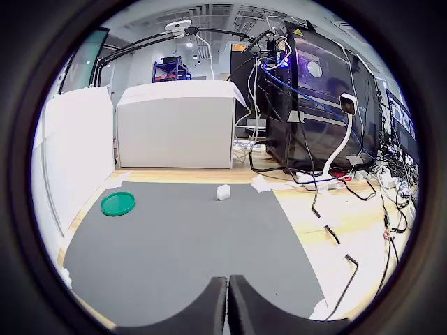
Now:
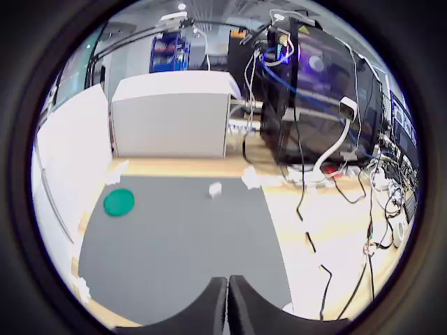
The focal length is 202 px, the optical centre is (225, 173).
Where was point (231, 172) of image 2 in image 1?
[239, 180]
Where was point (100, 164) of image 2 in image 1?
[101, 169]
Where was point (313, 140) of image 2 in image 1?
[319, 148]
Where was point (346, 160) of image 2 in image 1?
[353, 165]
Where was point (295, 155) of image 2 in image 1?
[303, 163]
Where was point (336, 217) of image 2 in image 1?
[352, 212]
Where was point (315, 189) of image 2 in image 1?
[327, 191]
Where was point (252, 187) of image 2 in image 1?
[262, 190]
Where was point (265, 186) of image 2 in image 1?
[276, 190]
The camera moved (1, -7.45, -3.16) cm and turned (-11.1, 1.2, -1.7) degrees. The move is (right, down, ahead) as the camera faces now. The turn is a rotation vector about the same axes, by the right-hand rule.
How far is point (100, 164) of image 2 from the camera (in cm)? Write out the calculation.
Same point in image 1: (101, 169)
Lens distortion: too large to triangulate
Depth by eye ~ 43.0 cm
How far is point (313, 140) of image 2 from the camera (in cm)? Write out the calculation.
Same point in image 1: (319, 148)
Lens distortion: too large to triangulate
Depth by eye ~ 50.7 cm
